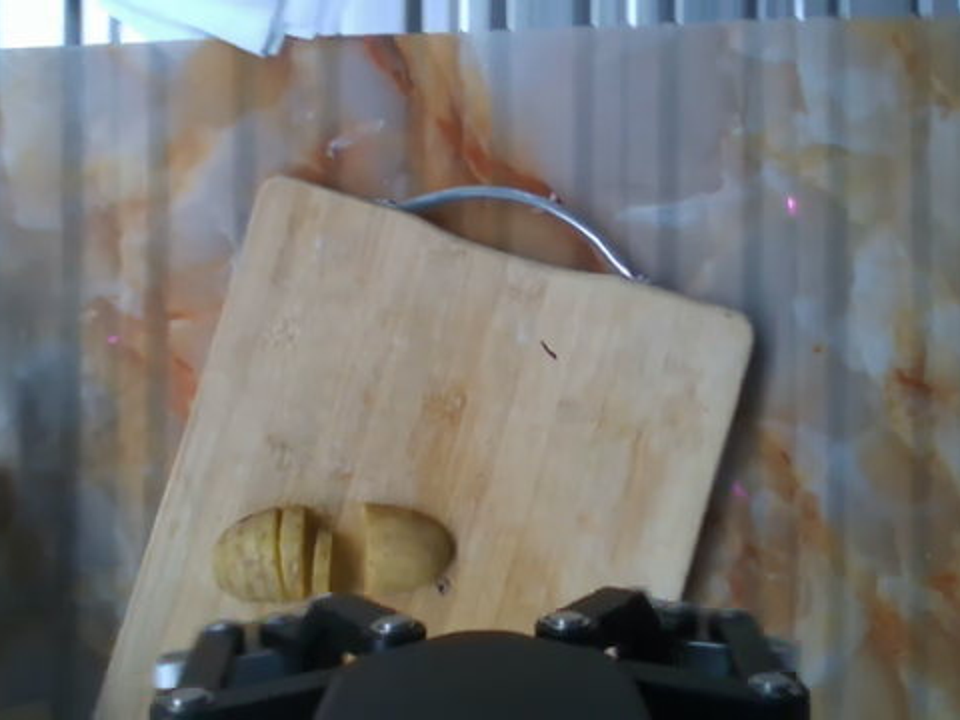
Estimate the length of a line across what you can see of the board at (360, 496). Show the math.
Real size: about 23.2 cm
Endpoints: (182, 443), (681, 591)
Apparent size = sqrt((681 - 182)^2 + (591 - 443)^2) = 520 px
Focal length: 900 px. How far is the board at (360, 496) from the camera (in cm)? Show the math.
Depth = focal length * real size / apparent size = 900 * 23.2 / 520 = 40.2 cm
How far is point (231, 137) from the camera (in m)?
0.422
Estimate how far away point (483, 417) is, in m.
0.404
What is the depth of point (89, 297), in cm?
42.0
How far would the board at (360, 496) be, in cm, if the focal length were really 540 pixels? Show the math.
Depth = focal length * real size / apparent size = 540 * 23.2 / 520 = 24.1 cm
